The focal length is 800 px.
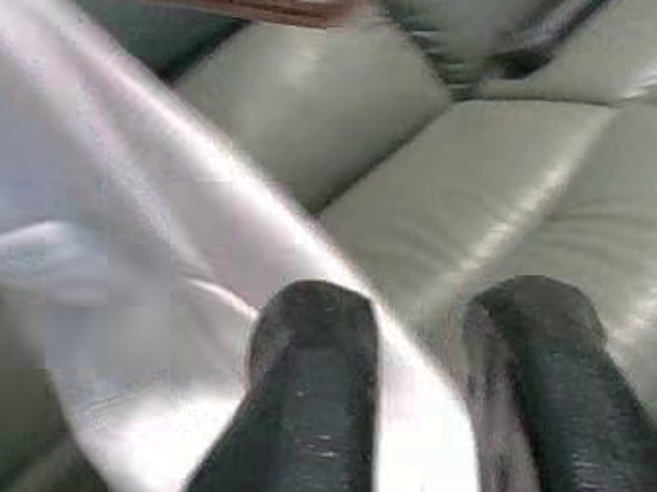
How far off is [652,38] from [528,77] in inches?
5.72

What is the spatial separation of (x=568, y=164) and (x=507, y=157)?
0.067 metres

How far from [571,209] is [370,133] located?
0.983 feet

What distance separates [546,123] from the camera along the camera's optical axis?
0.851 m

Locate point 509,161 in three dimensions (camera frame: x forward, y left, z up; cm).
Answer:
(82.7, -19.1, 8.9)

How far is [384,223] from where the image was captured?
0.839 m

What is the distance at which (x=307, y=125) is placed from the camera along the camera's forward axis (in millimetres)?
931

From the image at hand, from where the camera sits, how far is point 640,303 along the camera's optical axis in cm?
59.4

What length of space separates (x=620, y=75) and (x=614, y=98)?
36 mm

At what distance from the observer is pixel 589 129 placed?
0.813m

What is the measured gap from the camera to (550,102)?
890 millimetres

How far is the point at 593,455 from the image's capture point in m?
0.062

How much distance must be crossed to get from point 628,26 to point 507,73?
150mm

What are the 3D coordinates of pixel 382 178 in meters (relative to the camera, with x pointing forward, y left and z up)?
(0.927, -0.064, 0.078)

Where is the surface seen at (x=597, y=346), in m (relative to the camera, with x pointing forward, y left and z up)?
(0.080, -0.028, -0.010)

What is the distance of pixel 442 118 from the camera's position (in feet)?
3.260

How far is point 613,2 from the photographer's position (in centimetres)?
96.4
